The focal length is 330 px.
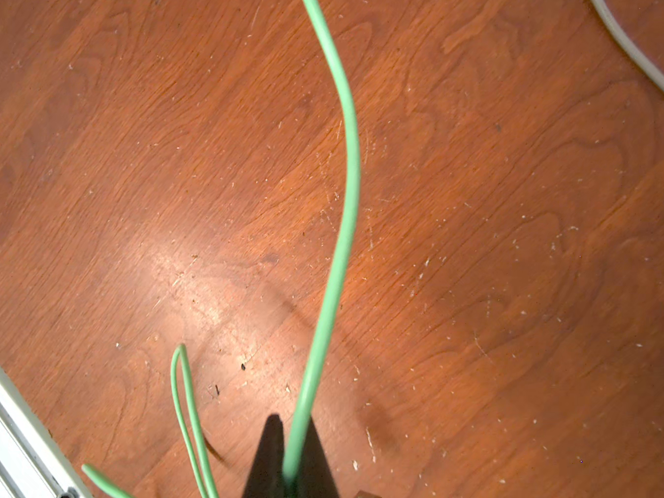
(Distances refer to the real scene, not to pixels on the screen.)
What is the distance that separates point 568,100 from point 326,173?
0.135 metres

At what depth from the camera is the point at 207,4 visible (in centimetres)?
20.9

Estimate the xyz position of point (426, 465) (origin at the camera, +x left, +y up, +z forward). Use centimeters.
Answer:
(-5.3, -11.8, 20.5)

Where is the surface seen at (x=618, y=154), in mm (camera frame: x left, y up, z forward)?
(-148, 47, 196)

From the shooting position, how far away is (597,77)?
0.644 feet

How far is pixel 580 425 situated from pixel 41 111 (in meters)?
0.394

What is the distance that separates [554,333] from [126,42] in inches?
12.55

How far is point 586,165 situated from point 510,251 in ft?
0.186

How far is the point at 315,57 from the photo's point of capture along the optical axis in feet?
0.674

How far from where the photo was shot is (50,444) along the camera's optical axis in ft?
0.727

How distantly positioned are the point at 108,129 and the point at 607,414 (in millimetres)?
343

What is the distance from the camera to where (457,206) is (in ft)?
0.661

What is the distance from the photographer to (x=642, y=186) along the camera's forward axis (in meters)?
0.196

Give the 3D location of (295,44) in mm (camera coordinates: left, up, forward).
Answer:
(24, 121, 206)

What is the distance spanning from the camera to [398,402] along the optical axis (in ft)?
0.673

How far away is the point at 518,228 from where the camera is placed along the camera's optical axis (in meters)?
0.200

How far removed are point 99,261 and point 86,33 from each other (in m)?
0.155

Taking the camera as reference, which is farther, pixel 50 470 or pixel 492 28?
pixel 50 470

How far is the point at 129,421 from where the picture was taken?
217 mm
